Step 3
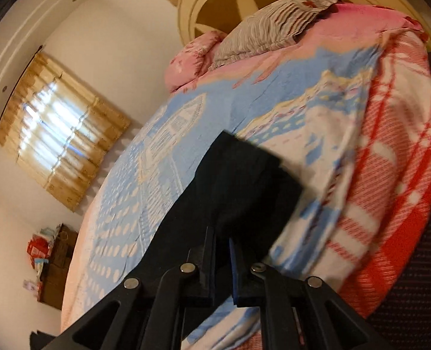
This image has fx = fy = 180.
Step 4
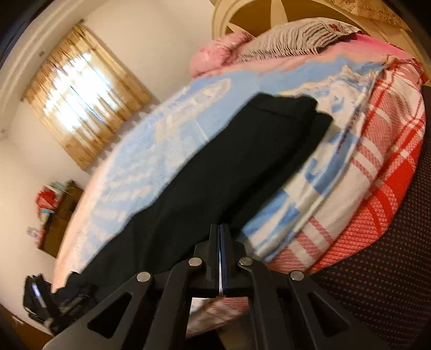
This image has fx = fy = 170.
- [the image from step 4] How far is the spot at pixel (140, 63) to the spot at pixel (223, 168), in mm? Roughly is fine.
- 2343 mm
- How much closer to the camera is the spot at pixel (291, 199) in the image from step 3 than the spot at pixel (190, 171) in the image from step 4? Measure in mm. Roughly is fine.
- 87 mm
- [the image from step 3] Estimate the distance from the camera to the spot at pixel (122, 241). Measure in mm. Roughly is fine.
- 364 mm
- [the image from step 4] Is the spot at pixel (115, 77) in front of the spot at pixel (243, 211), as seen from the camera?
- no
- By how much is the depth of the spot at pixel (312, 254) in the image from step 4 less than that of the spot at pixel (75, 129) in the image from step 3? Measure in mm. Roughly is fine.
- 1651 mm
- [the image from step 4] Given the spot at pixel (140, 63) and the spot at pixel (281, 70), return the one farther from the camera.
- the spot at pixel (140, 63)
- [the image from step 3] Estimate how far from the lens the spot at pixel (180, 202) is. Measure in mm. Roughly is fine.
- 211 mm
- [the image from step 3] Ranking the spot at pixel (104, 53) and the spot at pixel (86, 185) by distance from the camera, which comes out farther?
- the spot at pixel (86, 185)
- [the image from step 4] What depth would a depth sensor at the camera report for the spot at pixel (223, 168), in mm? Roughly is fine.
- 154 mm
